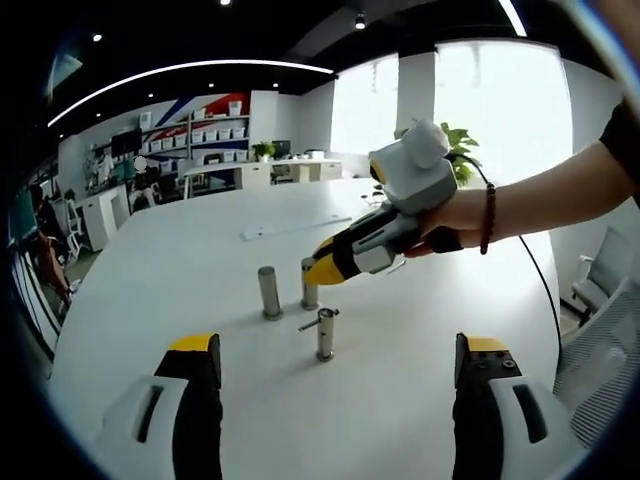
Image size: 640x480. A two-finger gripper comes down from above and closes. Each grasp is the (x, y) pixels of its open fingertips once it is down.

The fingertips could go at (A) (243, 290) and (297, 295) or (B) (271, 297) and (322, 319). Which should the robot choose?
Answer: A

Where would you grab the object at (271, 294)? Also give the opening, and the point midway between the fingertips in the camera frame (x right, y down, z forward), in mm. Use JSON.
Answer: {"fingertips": [[251, 295], [286, 291]], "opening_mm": 41, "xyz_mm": [-72, 56, 227]}

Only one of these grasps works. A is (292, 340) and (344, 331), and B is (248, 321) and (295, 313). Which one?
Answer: A

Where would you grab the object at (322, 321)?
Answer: [[291, 364], [342, 313]]

